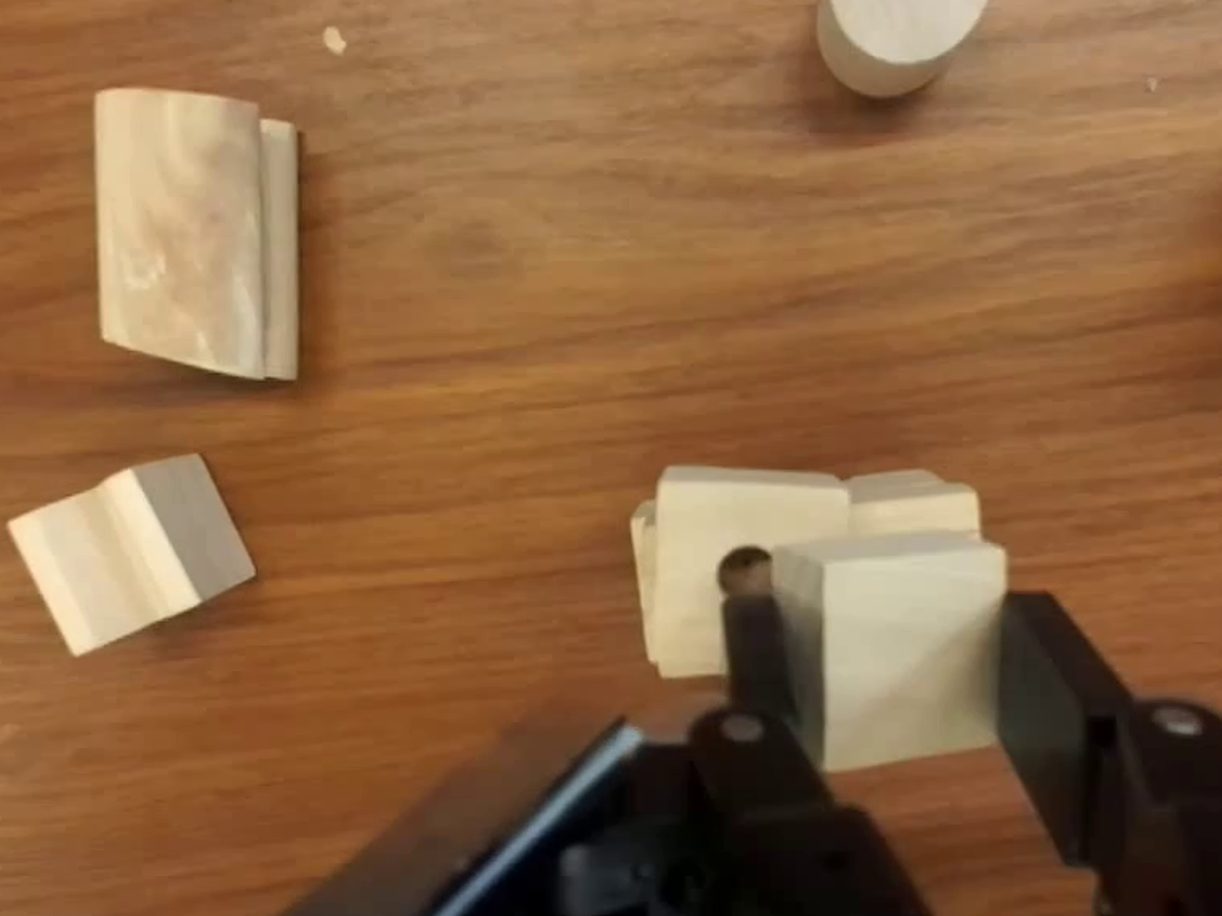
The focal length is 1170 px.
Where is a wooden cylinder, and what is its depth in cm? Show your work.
Position in the image: (916, 36)
Endpoints: (817, 32), (971, 32)
Span in pixels = 971 - 817 = 154 px
Real span ≈ 2.9 cm
Distance from the camera = focal length · real span / span in pixels = 1170 · 2.9 / 154 = 22.0 cm
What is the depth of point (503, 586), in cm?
26.6
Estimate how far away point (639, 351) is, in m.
0.255
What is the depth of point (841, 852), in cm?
9.8
